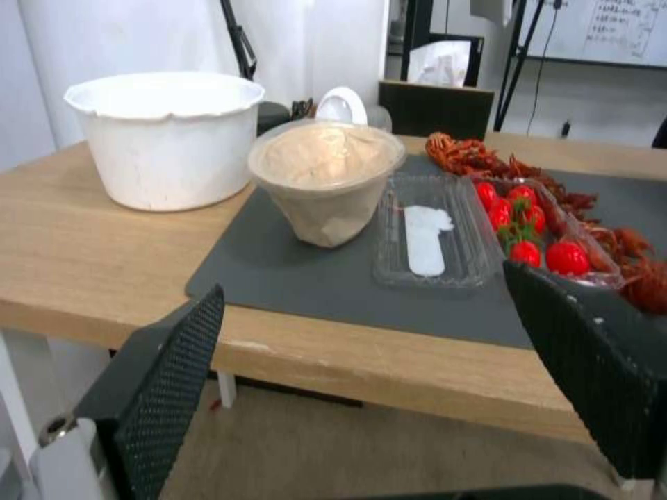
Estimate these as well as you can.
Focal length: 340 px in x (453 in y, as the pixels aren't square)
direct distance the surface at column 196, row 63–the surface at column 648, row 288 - 91.2 cm
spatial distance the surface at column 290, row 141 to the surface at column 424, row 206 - 17.6 cm
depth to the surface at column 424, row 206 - 42.8 cm
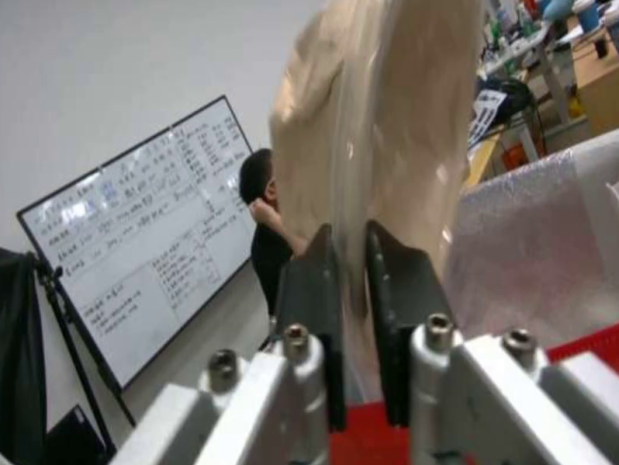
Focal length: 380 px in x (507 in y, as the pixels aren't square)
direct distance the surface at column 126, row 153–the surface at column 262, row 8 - 157.3 cm
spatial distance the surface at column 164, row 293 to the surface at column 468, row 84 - 241.6 cm
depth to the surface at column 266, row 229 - 177.3 cm
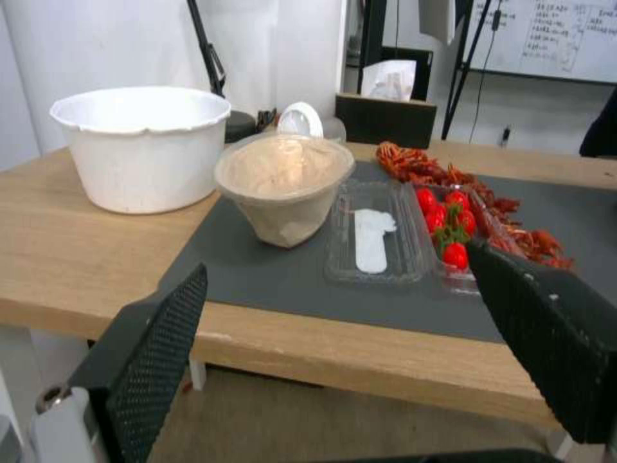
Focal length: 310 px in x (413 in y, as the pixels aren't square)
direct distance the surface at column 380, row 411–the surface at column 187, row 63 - 108.2 cm
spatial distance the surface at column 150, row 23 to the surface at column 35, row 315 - 73.8 cm
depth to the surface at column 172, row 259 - 34.6 cm
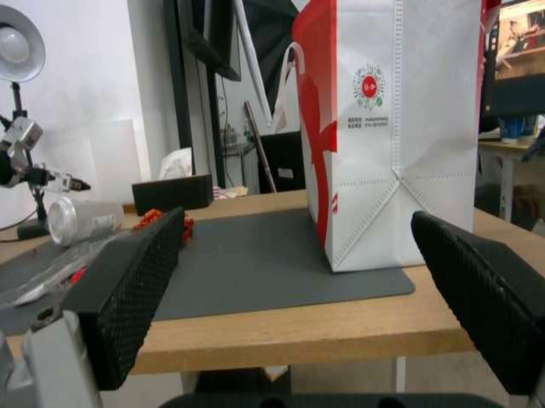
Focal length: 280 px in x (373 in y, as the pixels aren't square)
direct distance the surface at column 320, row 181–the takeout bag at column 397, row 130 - 11.8 cm
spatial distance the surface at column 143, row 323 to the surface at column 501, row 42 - 157.4 cm
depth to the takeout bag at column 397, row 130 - 36.1 cm
